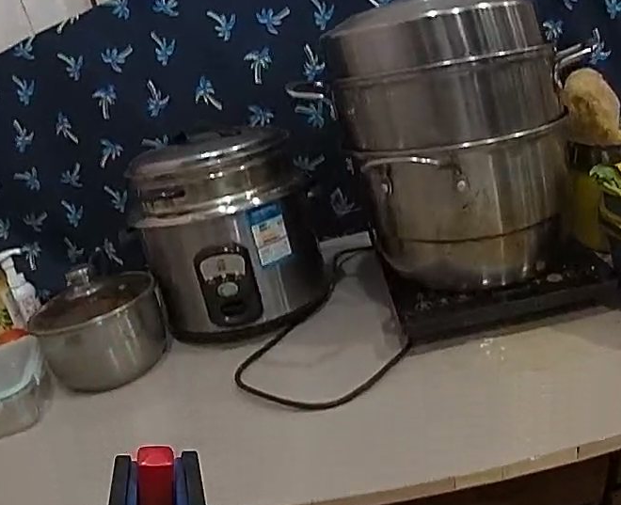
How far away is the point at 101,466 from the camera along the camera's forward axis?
1.859ft

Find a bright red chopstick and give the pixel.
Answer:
(155,495)

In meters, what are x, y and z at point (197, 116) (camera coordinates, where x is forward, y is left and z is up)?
(0.958, 0.183, 0.233)

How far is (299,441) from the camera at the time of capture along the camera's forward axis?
0.553 m

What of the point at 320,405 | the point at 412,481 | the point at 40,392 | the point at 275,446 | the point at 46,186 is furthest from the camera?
the point at 46,186

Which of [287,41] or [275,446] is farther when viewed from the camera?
[287,41]

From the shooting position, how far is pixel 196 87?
0.939 metres

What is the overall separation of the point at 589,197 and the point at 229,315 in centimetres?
52.4

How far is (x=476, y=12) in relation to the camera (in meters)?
0.550

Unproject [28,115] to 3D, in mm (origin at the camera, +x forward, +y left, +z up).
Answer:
(950, 493, 263)

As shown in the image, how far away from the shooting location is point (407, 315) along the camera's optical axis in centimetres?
66.8

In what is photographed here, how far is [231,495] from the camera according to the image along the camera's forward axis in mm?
491

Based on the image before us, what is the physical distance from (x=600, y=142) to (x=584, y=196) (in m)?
0.078

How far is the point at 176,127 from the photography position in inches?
37.98

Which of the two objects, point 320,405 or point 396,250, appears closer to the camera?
point 320,405

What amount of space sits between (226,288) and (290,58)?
41.8cm

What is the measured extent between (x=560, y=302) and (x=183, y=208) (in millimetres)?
478

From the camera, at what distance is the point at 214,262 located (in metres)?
0.731
